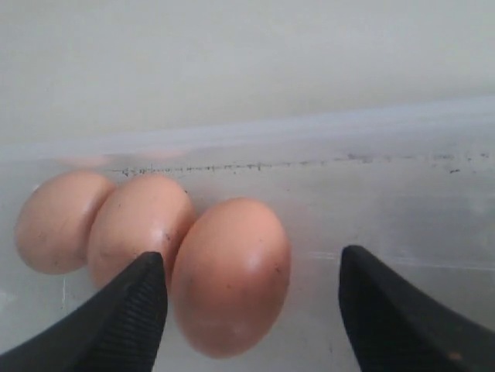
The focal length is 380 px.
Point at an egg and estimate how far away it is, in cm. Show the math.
Pixel: (230, 275)
Edge pixels: (211, 356), (250, 199)
Apparent size = sqrt((250 - 211)**2 + (356 - 199)**2) = 162 px
Real size ~ 5.5 cm
Distance = focal length * real size / apparent size = 380 * 5.5 / 162 = 12.9 cm
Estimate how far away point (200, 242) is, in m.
0.125
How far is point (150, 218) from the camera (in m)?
0.139
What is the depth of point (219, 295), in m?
0.122
